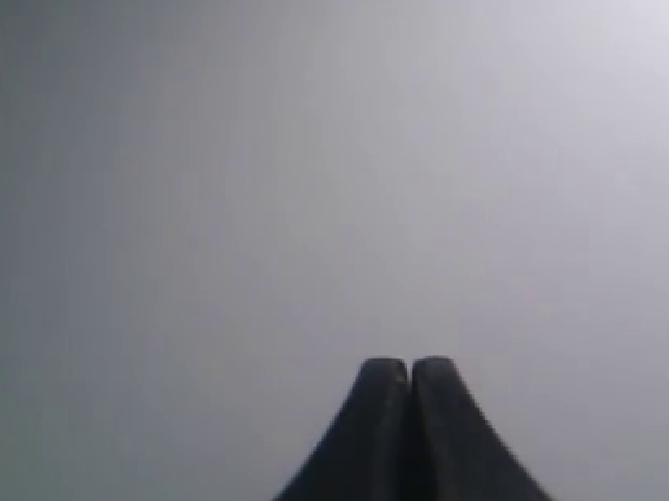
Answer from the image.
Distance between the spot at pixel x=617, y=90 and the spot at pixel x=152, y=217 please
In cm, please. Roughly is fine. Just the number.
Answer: 33
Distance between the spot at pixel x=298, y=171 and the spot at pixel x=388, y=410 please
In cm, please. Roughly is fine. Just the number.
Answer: 42
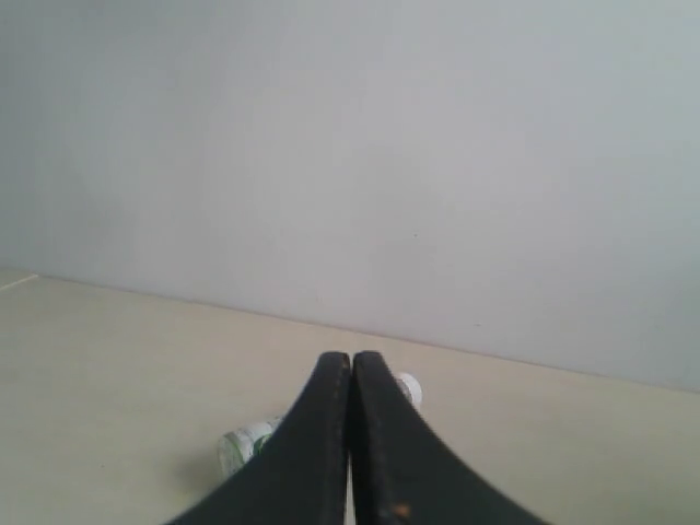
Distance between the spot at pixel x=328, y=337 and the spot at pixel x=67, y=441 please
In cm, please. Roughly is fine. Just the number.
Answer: 33
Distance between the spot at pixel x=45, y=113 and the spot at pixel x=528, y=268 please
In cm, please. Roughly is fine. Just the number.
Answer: 75
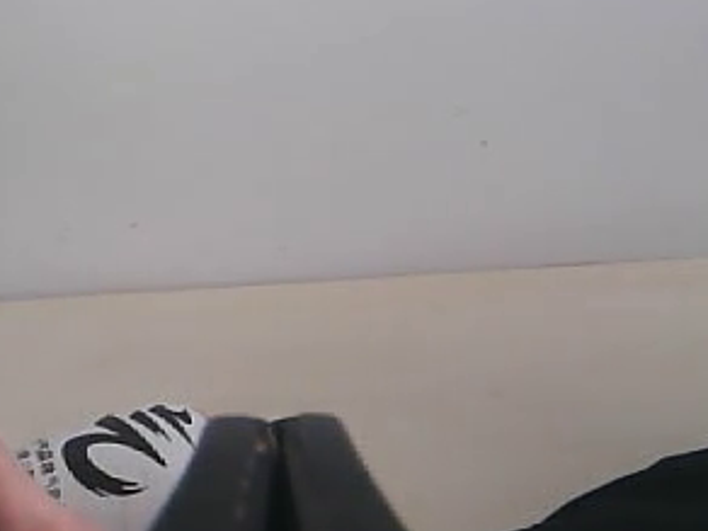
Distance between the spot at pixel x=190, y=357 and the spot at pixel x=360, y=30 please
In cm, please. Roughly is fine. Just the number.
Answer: 19
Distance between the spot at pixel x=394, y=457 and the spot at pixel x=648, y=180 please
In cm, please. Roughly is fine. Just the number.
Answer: 25
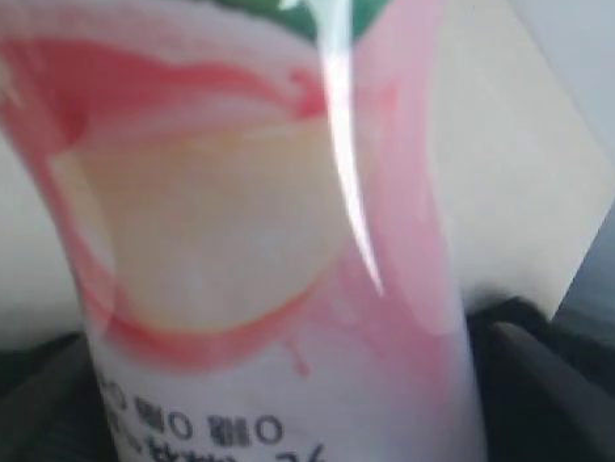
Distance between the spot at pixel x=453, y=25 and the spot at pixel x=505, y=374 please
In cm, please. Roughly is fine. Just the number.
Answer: 34
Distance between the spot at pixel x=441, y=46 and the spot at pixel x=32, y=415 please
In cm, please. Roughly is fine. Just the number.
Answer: 37
